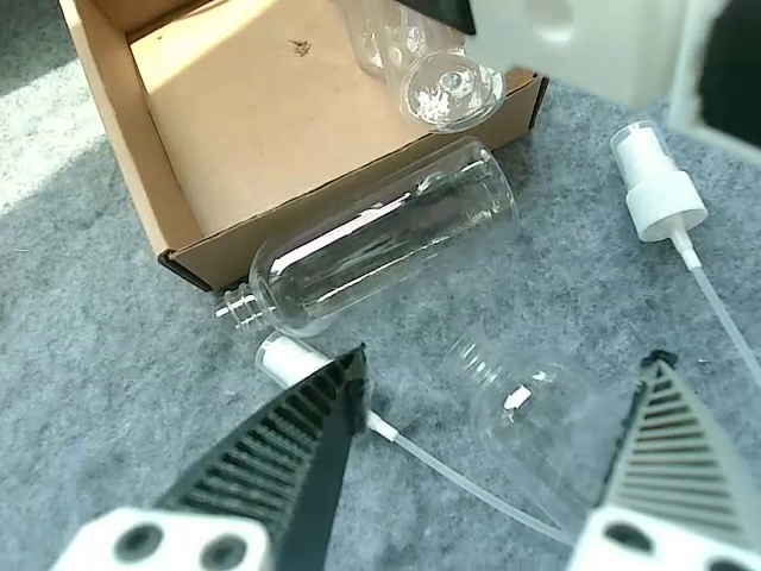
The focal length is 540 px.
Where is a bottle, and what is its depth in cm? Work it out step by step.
Location: (310, 276)
Edge pixels: (233, 318), (503, 174)
Size in pixels = sqrt((503 - 233)**2 + (318 - 174)**2) = 306 px
Real size ~ 10.5 cm
Distance = focal length * real size / size in pixels = 540 * 10.5 / 306 = 18.5 cm
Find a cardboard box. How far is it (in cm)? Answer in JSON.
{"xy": [244, 136], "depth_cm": 24.0}
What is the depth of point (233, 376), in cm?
20.9
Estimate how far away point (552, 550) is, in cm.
17.7
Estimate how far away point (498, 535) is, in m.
0.18
